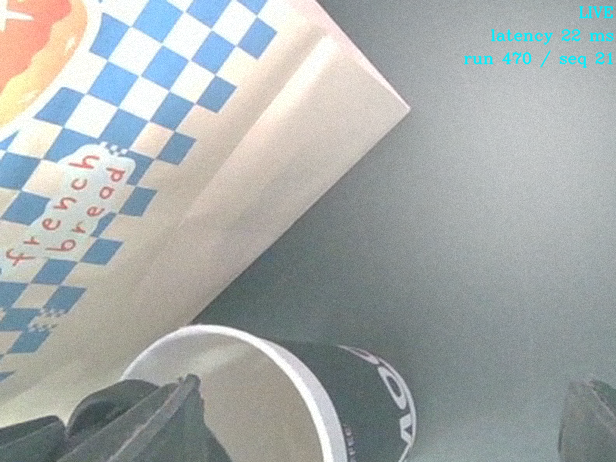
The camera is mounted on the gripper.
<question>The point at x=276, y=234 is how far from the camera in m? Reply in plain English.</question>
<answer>The depth is 0.310 metres.</answer>
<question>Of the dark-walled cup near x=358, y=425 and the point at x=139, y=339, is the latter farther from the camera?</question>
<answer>Yes</answer>
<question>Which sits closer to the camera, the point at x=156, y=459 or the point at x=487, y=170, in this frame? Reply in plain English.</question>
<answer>The point at x=156, y=459 is closer.</answer>
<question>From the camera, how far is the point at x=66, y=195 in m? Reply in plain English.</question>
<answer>Somewhere near 0.197 metres.</answer>
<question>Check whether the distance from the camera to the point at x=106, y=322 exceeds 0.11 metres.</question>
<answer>Yes</answer>
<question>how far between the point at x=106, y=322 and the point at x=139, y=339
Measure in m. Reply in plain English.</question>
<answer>Around 0.039 metres, point to point.</answer>
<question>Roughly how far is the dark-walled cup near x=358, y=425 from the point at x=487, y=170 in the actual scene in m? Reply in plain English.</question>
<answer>It comes to 0.130 metres.</answer>
